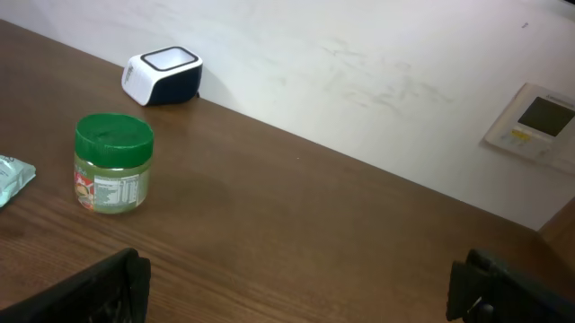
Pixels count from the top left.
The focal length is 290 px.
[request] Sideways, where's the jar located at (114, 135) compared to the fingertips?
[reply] Left: 15.8 centimetres
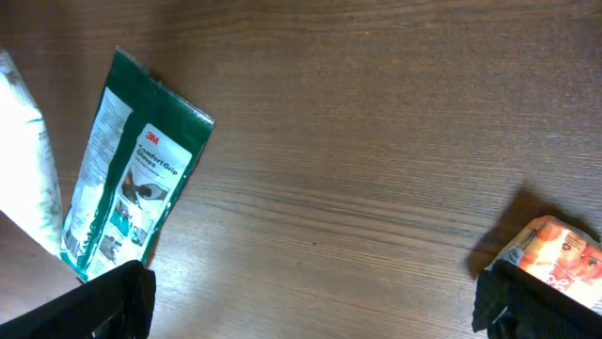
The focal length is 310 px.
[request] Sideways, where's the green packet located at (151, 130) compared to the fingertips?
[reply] Left: 15.4 centimetres
